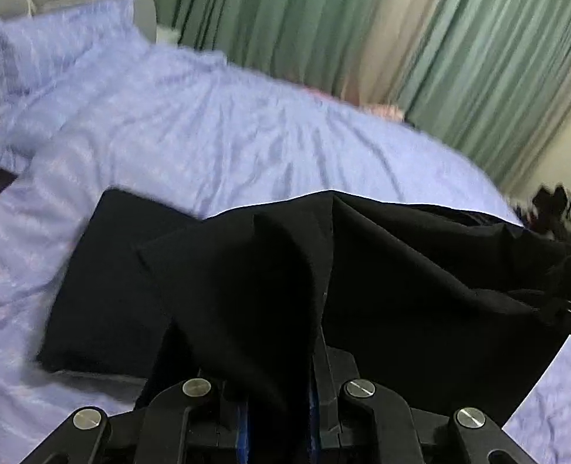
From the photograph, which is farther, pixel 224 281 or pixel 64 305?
pixel 64 305

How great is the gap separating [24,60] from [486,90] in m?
2.807

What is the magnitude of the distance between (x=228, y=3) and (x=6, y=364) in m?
2.274

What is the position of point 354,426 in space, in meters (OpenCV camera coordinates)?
(0.015, 0.043, 0.070)

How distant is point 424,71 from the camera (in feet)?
7.273

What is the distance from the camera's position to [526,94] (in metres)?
2.245

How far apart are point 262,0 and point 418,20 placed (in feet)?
3.404

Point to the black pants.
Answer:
(399,287)

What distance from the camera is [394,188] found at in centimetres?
105.0

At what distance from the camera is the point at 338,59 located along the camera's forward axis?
7.294 ft

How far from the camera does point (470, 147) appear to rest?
2599 millimetres

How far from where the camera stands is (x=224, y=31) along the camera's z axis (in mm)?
2072

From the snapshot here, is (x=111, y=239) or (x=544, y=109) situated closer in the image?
(x=111, y=239)

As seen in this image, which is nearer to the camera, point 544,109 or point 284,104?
point 284,104

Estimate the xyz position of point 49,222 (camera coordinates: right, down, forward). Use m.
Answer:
(-0.369, -0.014, 0.477)

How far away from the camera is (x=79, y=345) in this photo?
0.341 metres

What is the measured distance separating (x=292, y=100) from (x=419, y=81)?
1402 mm

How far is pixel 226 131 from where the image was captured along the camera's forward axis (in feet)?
3.079
